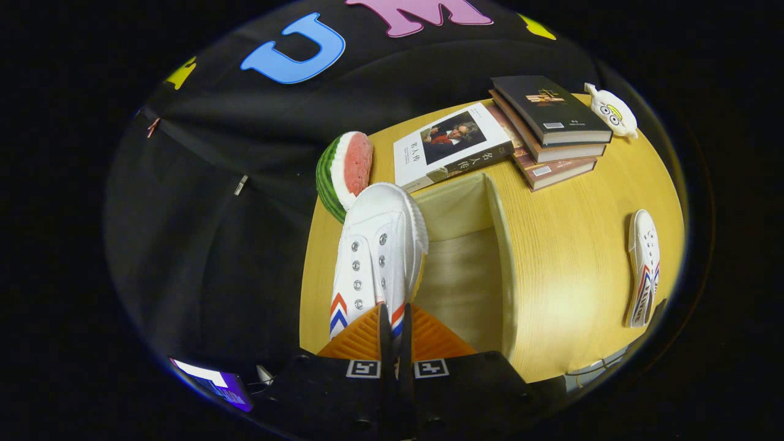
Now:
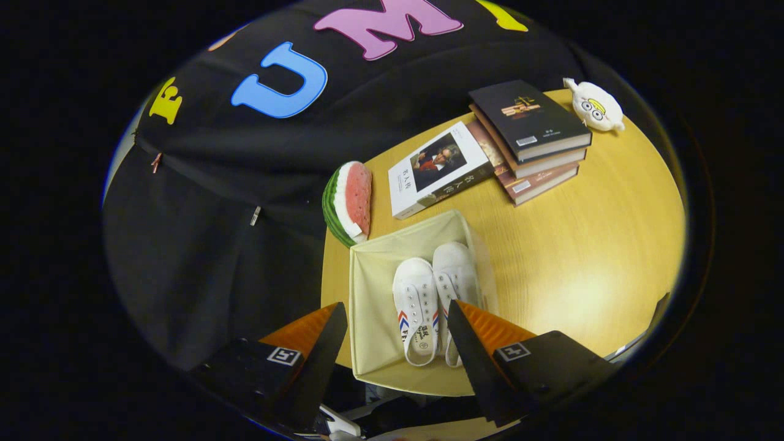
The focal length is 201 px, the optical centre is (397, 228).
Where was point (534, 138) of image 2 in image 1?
[561, 124]
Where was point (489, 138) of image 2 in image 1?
[508, 122]
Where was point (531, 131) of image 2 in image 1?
[557, 118]
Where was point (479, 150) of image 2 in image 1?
[501, 129]
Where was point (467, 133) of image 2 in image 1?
[486, 113]
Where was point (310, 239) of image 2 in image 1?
[295, 213]
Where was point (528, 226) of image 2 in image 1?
[544, 212]
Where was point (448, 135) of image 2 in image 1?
[465, 113]
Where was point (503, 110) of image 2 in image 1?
[528, 97]
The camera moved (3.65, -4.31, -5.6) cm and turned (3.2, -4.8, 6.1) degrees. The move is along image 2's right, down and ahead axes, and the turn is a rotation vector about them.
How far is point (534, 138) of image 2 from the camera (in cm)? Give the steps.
In image 1: (561, 124)
Lens distortion: too large to triangulate
Depth by eye ≈ 24.9 cm
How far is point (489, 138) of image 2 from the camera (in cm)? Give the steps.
In image 1: (508, 122)
Lens distortion: too large to triangulate
Depth by eye ≈ 40.9 cm
